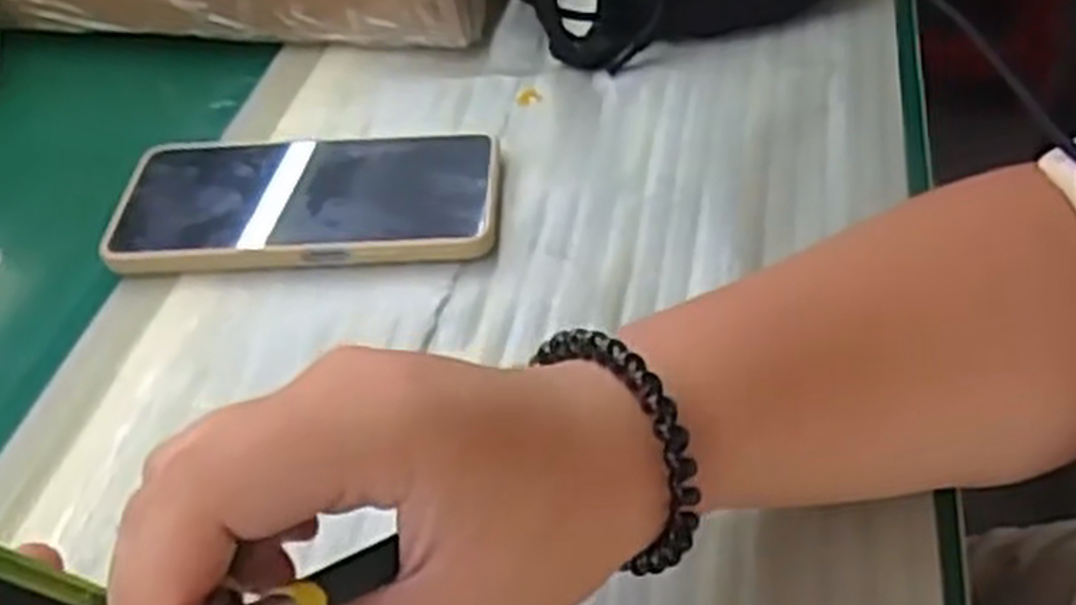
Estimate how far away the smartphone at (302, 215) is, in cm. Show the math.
Opposite edges: (113, 215), (500, 197)
Physical size parallel to the image plane ≈ 17.3 cm
Size in the image = √((500 − 113)² + (215 − 197)²) = 387 px
Focal length ≈ 1080 px
Distance from the camera = focal length × physical size / size in the image = 1080 × 17.3 / 387 = 48.3 cm
